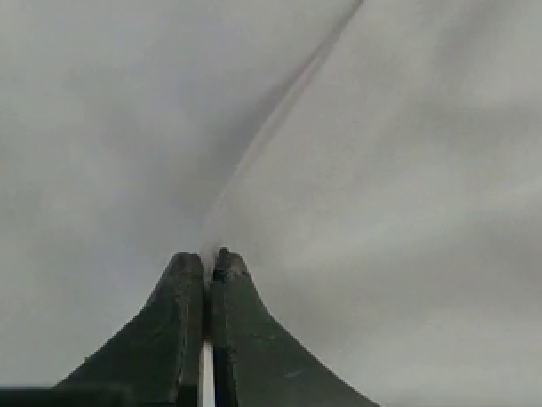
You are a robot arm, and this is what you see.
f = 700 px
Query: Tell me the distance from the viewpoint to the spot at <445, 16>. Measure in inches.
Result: Approximately 7.7 in.
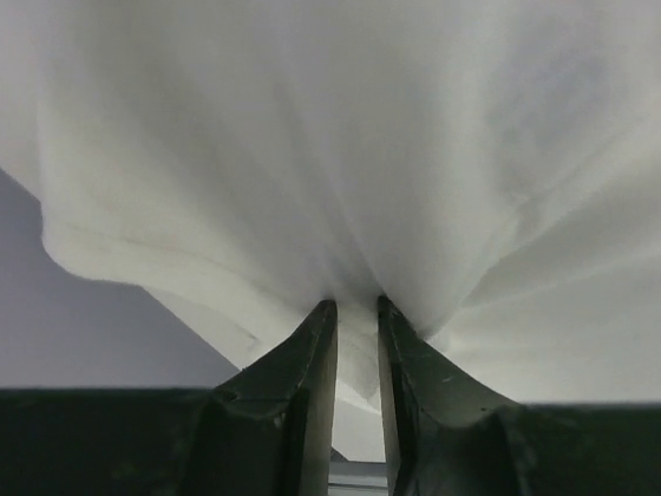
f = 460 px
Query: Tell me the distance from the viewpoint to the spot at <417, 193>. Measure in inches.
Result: Approximately 4.5 in.
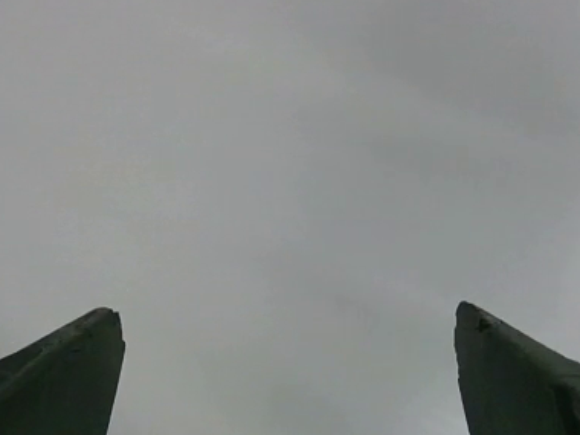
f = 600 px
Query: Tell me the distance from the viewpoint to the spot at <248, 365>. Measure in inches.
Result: Approximately 13.8 in.
